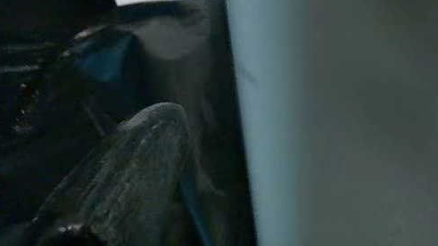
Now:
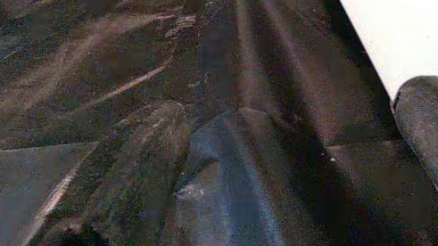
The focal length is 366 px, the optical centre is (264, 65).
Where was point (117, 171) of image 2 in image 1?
on the gripper
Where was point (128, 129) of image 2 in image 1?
on the gripper
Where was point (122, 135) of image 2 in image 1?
on the gripper
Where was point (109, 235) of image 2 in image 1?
on the gripper
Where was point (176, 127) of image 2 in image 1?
on the gripper
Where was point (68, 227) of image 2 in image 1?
on the gripper
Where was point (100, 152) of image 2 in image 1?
on the gripper
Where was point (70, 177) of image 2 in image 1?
on the gripper
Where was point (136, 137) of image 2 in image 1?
on the gripper
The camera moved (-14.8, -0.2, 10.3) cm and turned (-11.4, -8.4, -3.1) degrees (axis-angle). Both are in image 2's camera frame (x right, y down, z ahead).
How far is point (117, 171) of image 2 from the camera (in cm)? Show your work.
In image 1: it moves with the camera, so can't triangulate
Estimated depth ≈ 6.5 cm
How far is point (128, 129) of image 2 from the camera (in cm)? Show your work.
In image 1: it moves with the camera, so can't triangulate
Estimated depth ≈ 7.8 cm
